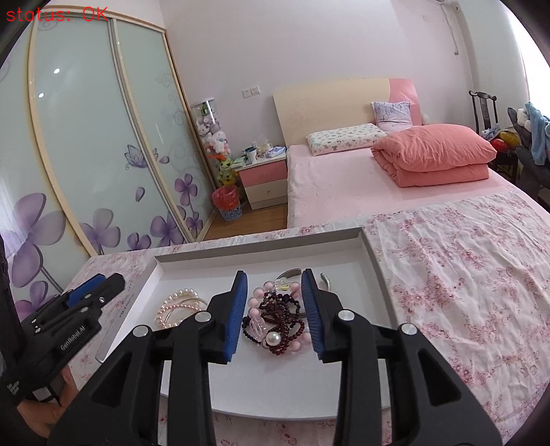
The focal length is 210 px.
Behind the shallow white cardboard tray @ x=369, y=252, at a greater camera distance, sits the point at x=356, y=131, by 139cm.
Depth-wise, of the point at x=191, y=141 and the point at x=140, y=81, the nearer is the point at x=140, y=81.
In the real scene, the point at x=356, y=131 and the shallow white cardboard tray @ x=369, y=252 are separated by 172cm, point to point.
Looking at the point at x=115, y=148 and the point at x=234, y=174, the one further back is the point at x=234, y=174.
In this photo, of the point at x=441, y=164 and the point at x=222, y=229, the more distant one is the point at x=222, y=229.
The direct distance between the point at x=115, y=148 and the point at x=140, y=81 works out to 69cm.
